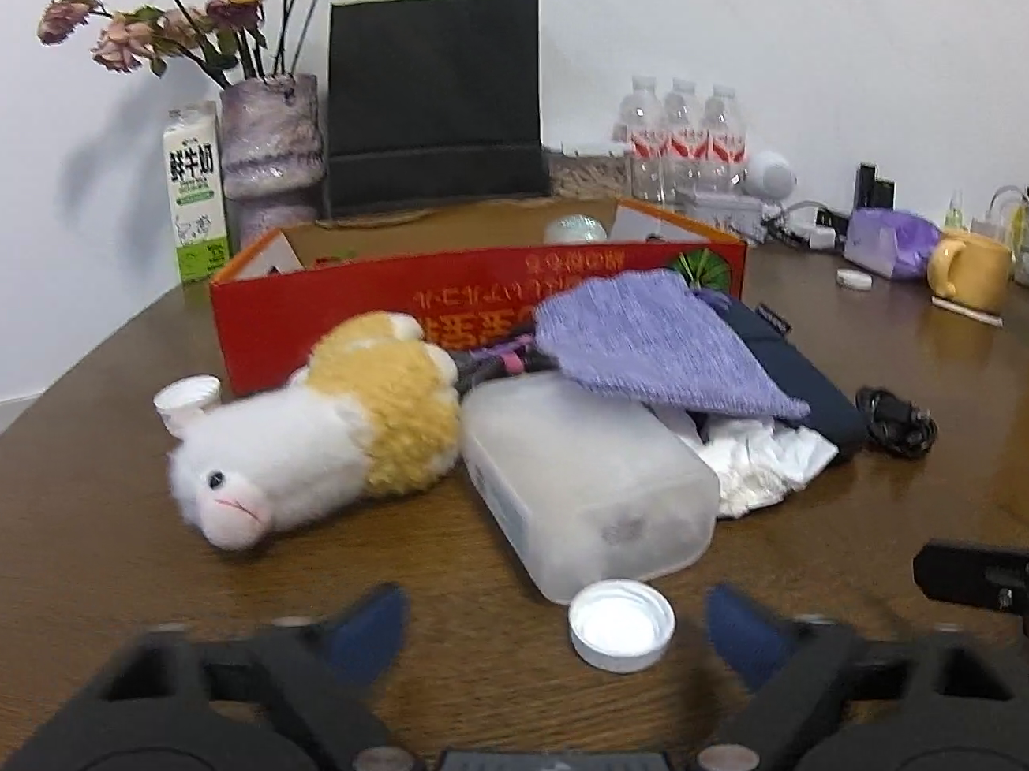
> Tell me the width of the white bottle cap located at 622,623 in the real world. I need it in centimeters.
3.0 cm
